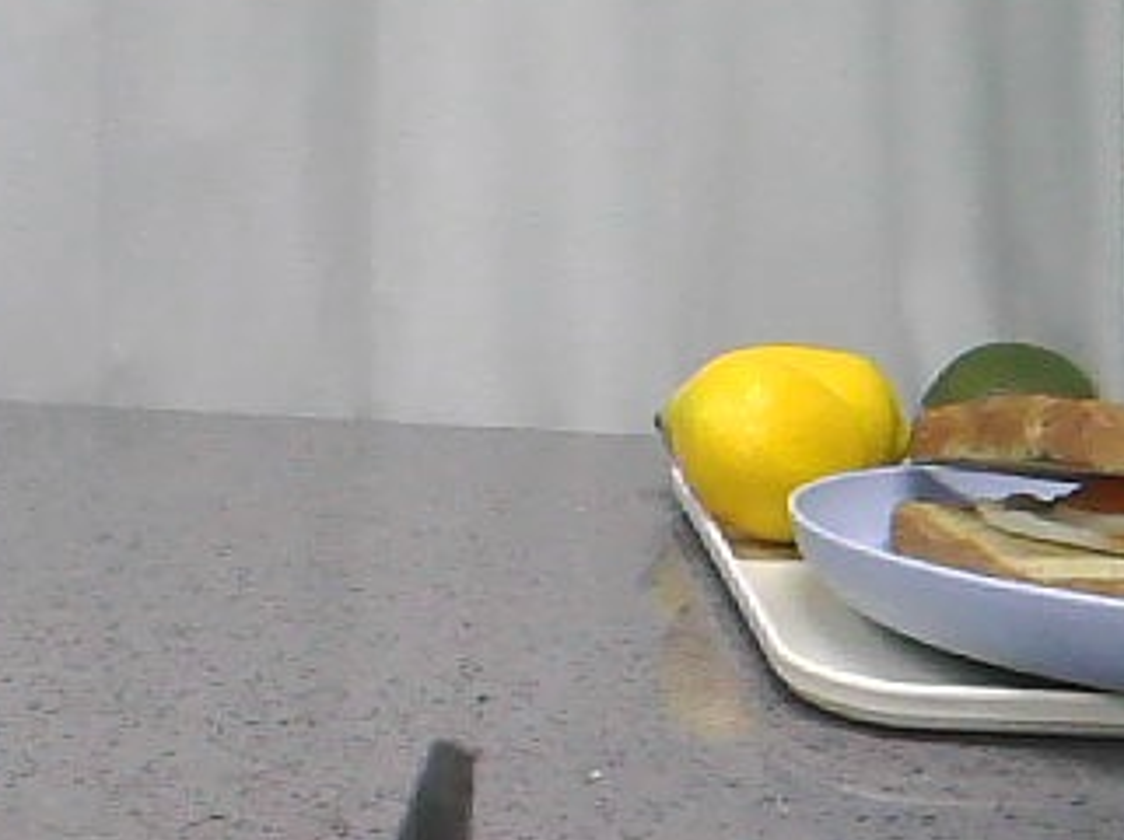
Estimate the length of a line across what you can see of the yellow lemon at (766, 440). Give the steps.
Physical size ~ 6.1 cm
Edges: (704, 503), (825, 382)
Apparent size = sqrt((825 - 704)**2 + (503 - 382)**2) = 171 px
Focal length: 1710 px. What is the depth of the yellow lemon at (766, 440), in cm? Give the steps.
Depth = focal length * physical size / apparent size = 1710 * 6.1 / 171 = 61.0 cm
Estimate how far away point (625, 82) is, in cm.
74.3
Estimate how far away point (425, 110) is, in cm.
74.8
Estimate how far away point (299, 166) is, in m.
0.76
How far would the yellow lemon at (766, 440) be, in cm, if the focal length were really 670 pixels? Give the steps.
Depth = focal length * physical size / apparent size = 670 * 6.1 / 171 = 23.9 cm
